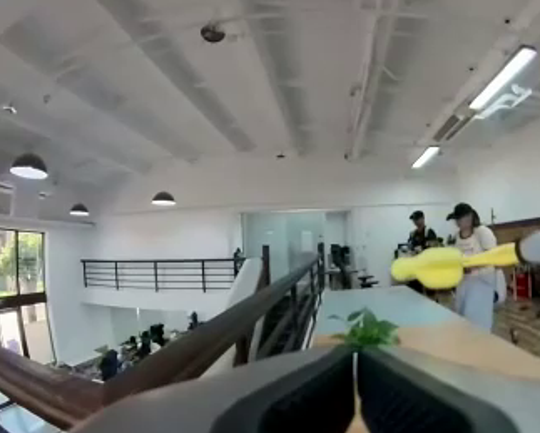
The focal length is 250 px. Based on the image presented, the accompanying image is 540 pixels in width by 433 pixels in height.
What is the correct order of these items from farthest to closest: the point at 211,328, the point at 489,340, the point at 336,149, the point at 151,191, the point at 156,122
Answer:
the point at 151,191
the point at 336,149
the point at 156,122
the point at 489,340
the point at 211,328

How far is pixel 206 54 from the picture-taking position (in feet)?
10.566

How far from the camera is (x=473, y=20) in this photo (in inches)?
66.89

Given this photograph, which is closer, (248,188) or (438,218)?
(438,218)

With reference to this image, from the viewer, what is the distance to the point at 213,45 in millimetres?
3054

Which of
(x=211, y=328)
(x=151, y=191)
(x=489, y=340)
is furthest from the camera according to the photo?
(x=151, y=191)

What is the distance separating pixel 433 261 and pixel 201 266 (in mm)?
6866

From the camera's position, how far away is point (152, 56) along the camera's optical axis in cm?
307.9

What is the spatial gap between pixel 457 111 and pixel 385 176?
120.97 inches

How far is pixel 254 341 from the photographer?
4822mm

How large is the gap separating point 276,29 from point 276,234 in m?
4.721

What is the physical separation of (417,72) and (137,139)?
5.539 metres

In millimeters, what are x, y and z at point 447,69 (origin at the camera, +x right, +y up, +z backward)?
(2251, 2076, -2565)

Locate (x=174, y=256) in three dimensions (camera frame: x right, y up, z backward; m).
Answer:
(-2.514, -1.024, -6.790)

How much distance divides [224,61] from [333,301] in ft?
11.092

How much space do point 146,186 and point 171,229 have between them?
1392 millimetres

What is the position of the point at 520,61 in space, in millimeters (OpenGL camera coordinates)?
(2288, 1608, -1425)

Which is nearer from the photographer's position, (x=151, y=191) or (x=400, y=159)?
(x=400, y=159)

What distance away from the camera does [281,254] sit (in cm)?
649.8

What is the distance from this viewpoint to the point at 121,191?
7114 millimetres

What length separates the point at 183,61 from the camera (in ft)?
11.119

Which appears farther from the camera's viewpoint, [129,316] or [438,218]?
[129,316]

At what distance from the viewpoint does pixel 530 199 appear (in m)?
2.710
